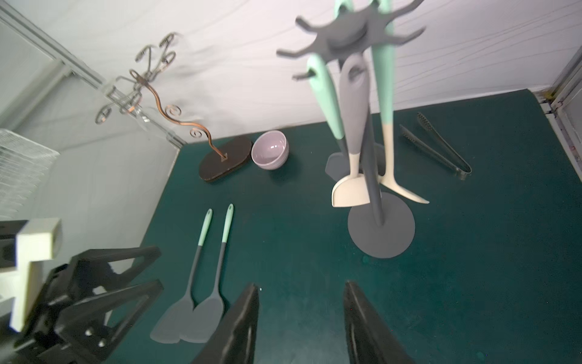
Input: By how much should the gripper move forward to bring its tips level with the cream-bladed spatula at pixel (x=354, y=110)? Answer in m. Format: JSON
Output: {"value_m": 0.126}
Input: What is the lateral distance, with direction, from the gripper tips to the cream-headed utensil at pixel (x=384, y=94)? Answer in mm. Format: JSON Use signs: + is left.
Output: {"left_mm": -79}
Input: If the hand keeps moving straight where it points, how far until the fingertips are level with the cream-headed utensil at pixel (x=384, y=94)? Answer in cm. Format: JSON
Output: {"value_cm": 14.1}
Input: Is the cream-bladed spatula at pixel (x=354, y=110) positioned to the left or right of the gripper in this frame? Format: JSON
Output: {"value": "right"}
